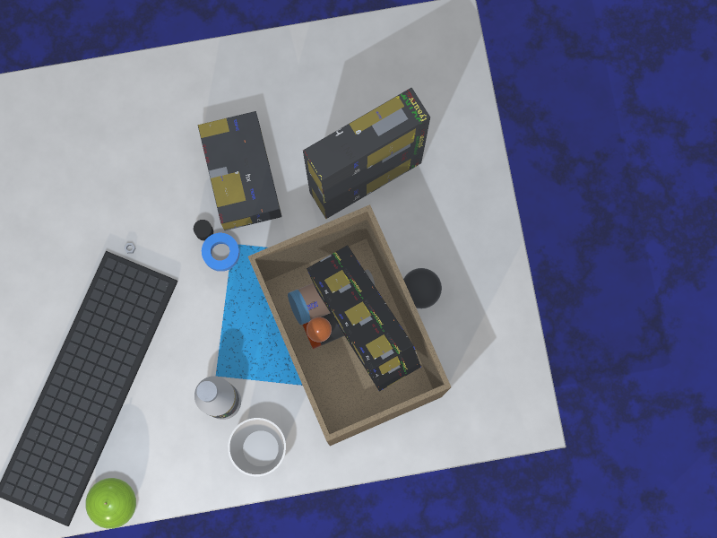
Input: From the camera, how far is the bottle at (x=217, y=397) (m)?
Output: The camera is 1.90 meters from the bottle at (x=217, y=397).
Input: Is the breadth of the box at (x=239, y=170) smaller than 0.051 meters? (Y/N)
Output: N
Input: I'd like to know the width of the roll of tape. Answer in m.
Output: That'd be about 0.06 meters.
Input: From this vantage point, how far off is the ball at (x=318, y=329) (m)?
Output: Looks like 2.01 meters.
